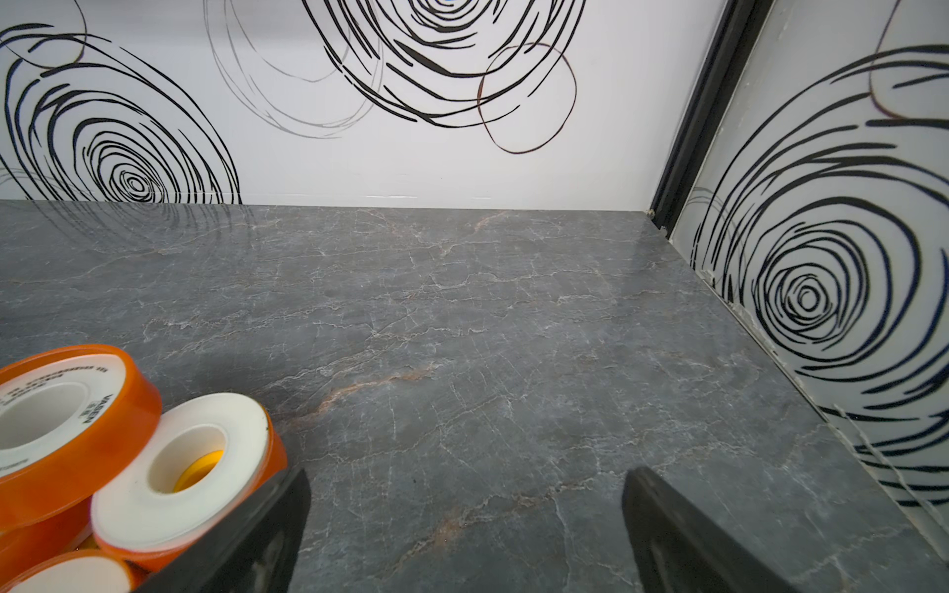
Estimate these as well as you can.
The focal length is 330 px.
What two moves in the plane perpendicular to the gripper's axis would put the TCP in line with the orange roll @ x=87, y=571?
6.4 inches to the left / 3.0 inches down

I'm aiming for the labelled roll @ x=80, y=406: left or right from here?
Left

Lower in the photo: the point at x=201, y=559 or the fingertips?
The point at x=201, y=559

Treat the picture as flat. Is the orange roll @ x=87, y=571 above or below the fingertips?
Below

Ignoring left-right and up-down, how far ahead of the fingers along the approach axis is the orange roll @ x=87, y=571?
~0.6 inches

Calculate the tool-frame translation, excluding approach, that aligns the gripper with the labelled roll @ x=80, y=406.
6.9 inches to the left / 0.8 inches down

